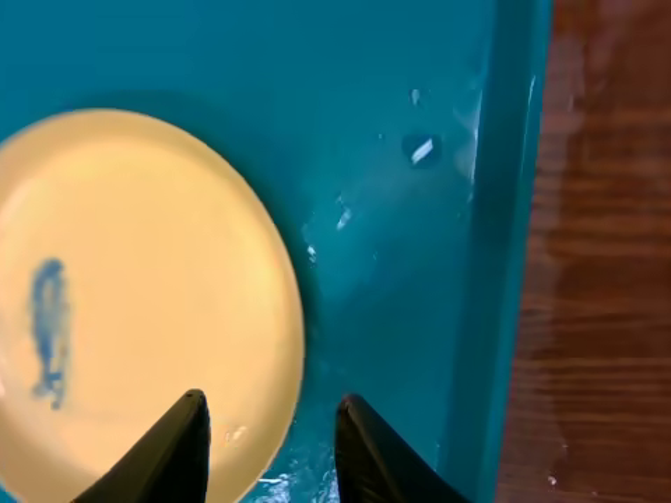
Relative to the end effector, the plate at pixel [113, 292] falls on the left.
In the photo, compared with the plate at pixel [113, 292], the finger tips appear lower.
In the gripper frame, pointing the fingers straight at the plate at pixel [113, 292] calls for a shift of 7.3 cm left and 3.4 cm down.
